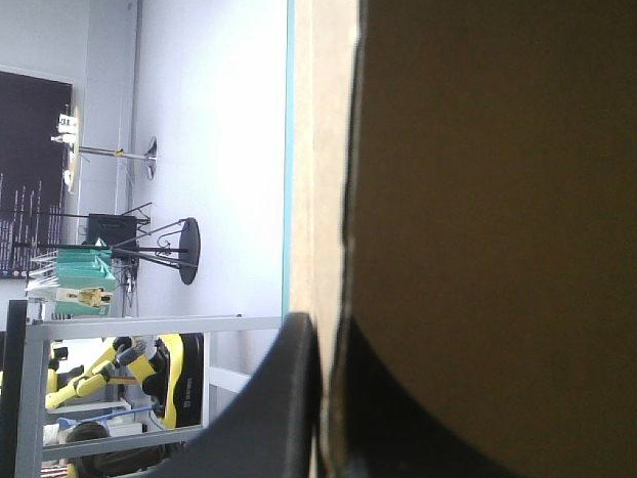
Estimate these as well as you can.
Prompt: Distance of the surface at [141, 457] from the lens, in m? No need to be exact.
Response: 3.32

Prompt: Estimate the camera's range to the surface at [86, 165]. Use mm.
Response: 5211

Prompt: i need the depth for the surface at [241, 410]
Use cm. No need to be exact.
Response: 8

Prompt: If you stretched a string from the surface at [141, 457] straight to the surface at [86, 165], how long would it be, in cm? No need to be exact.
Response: 313

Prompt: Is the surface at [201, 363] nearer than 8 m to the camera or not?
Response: Yes

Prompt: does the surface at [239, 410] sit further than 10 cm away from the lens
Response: No

